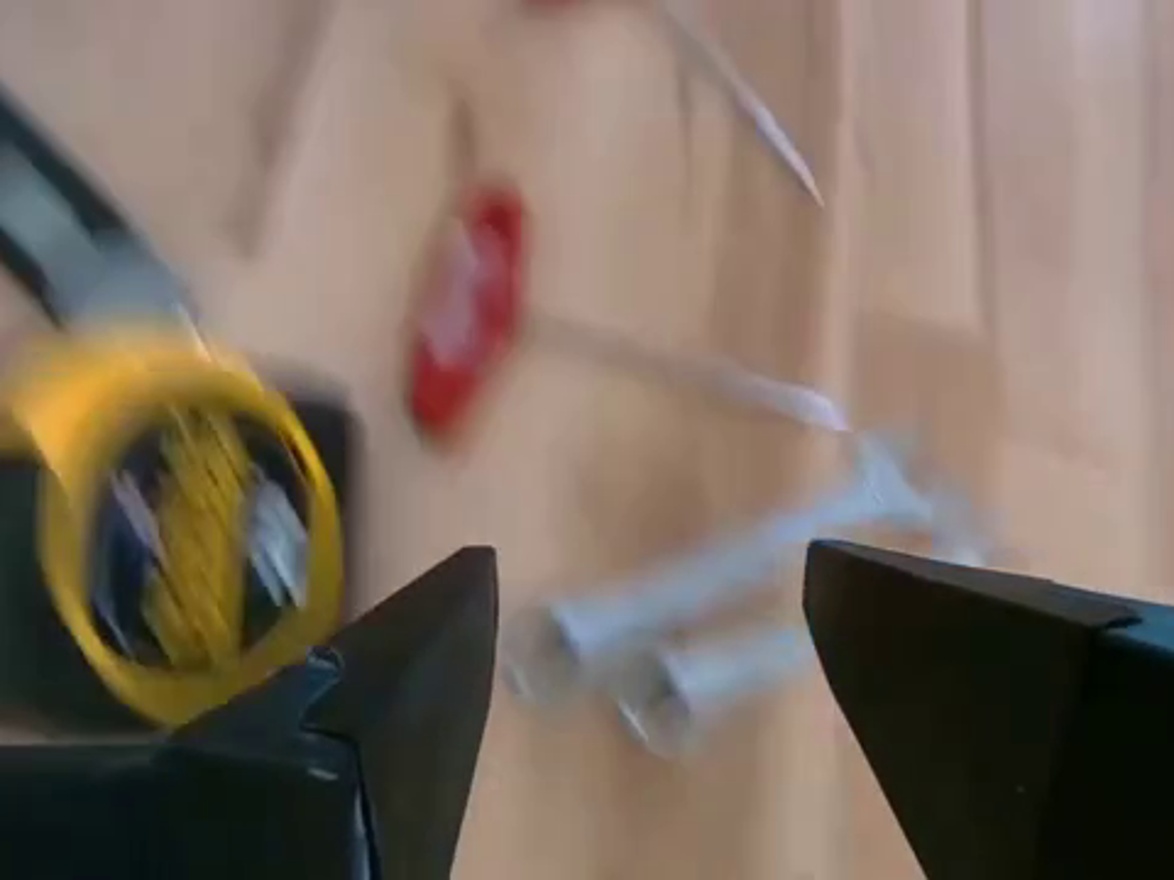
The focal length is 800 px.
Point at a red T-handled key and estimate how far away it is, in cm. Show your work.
Location: (473, 304)
Opposite edges: (426, 296), (516, 329)
Size in the image = sqrt((516 - 426)^2 + (329 - 296)^2) = 96 px
Physical size: about 2.9 cm
Distance from the camera = focal length * physical size / size in the image = 800 * 2.9 / 96 = 24.2 cm
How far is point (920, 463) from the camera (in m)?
0.241
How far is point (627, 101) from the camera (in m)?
0.265
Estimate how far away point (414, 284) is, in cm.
23.4
